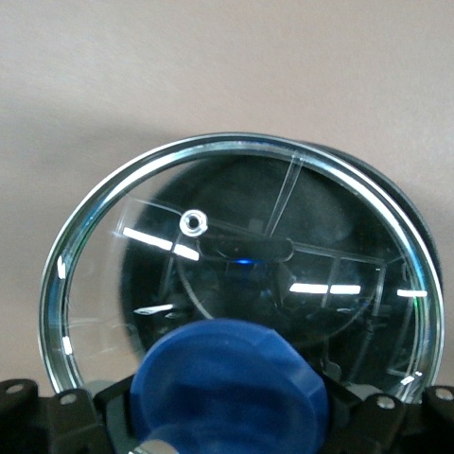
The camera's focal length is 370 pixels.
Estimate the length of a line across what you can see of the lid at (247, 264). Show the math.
Actual span ≈ 18.4 cm
Opposite edges: (48, 259), (437, 270)
Span in the image = √((437 - 48)² + (270 - 259)²) = 389 px
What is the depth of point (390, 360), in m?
0.197
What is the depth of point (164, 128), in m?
0.254
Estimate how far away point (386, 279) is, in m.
0.215
